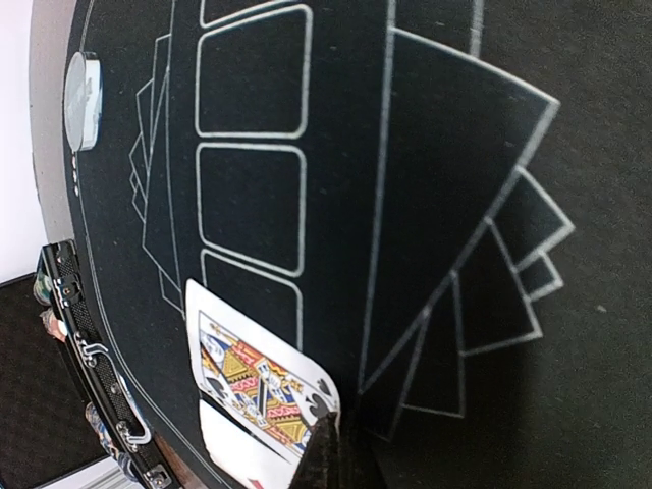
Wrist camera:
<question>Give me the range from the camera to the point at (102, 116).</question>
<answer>It's about 144 millimeters away.</answer>
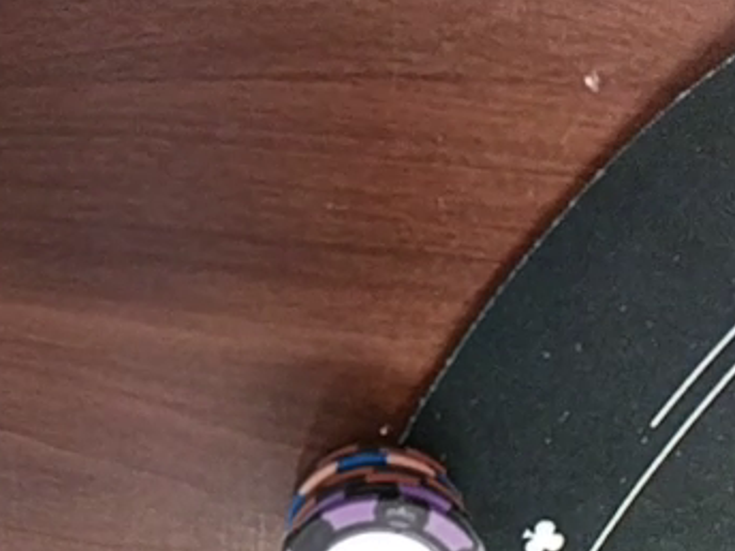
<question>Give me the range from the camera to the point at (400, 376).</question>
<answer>It's about 151 millimeters away.</answer>
